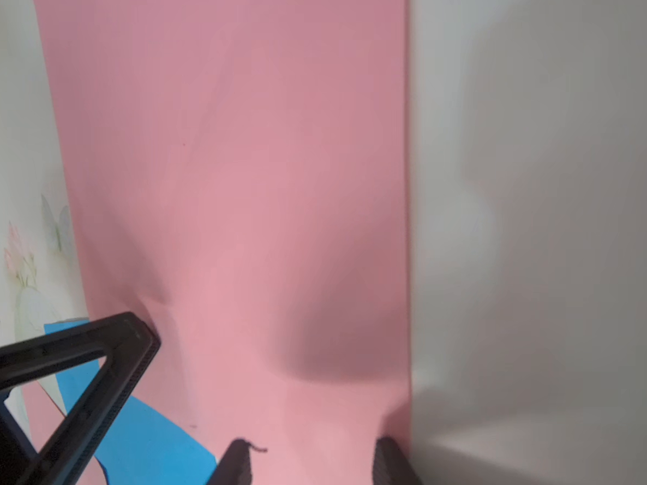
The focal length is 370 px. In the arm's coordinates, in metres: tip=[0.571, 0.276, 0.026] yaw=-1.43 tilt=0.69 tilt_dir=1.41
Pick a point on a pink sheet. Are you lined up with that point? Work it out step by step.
Pink sheet: at (221, 17)
Where the gripper would land, going straight down: (343, 421)
Error right in the picture ~ -0.044 m
Error up in the picture ~ 0.103 m
Picture right, in the arm's axes = (cos(yaw), sin(yaw)) = (cos(-1.43), sin(-1.43)) = (0.140, -0.990)
Picture up, in the arm's axes = (-sin(yaw), cos(yaw)) = (0.990, 0.140)
Move = error right * picture right + error up * picture up = -0.044 * (0.140, -0.990) + 0.103 * (0.990, 0.140) = (0.096, 0.058) m
Goal = tip + move = (0.571, 0.276) + (0.096, 0.058) = (0.667, 0.334) m
Length of the move = sqrt(0.096**2 + 0.058**2) = 0.112 m
Lined up (within 0.02 m)? 0.112 >= 0.02, so no
